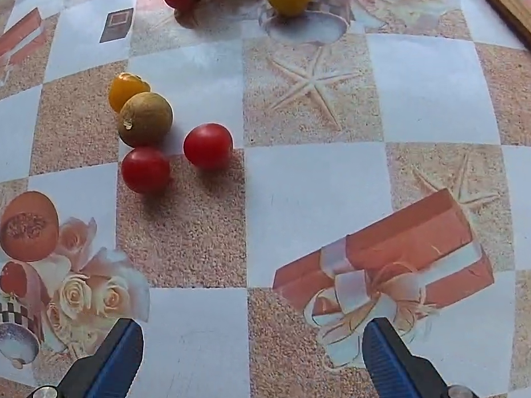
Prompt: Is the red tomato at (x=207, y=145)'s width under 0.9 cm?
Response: No

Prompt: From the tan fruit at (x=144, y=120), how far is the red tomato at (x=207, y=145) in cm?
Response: 3.1

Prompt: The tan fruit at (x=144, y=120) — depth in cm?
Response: 14.3

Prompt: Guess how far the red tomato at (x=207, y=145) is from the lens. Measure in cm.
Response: 14.3

